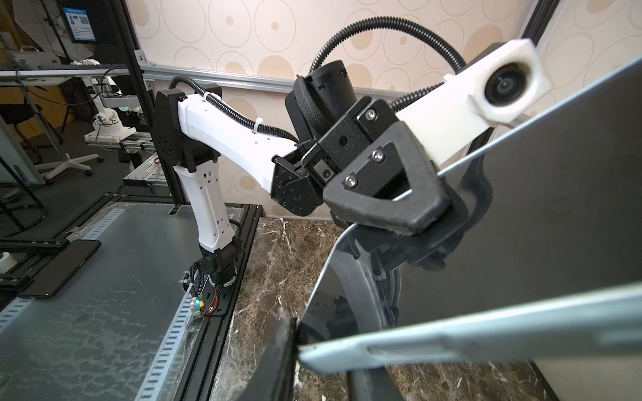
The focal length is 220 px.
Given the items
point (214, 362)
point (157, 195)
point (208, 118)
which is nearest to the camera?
point (208, 118)

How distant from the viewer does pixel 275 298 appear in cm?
58.7

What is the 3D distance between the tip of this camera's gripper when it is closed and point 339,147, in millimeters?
103

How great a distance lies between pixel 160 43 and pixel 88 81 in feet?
1.144

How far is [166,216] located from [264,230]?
348 millimetres

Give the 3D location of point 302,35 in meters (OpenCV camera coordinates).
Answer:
(-0.045, -0.395, 0.579)

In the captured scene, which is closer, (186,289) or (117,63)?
(186,289)

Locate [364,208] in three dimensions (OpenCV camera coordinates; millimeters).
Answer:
(22, 4, 110)

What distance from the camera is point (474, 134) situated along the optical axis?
0.146 metres

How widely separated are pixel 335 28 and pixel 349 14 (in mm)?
42

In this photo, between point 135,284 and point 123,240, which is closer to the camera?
point 135,284

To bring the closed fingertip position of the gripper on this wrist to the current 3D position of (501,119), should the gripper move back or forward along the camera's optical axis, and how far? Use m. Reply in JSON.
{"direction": "forward", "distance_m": 0.040}

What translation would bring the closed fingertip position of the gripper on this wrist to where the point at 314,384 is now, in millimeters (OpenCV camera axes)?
(-12, 300, 359)

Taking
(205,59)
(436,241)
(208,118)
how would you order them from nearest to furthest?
1. (436,241)
2. (208,118)
3. (205,59)

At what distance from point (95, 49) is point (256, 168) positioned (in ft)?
2.655

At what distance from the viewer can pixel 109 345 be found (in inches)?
18.55

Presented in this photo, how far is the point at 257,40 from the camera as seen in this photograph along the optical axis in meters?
0.582

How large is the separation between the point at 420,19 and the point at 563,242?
70.9cm

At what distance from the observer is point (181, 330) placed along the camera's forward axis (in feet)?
1.659

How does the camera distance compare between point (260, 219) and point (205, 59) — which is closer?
point (205, 59)

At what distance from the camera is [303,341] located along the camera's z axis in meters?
0.081

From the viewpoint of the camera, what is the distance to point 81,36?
0.624 meters

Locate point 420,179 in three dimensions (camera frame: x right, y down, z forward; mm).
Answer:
(42, -7, 93)

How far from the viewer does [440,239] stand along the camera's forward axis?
0.073 metres

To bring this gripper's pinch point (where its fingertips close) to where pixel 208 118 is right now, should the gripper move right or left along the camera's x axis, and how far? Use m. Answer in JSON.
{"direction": "left", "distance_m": 0.150}

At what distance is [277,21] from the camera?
22.09 inches

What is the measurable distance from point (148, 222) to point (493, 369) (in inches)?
40.88
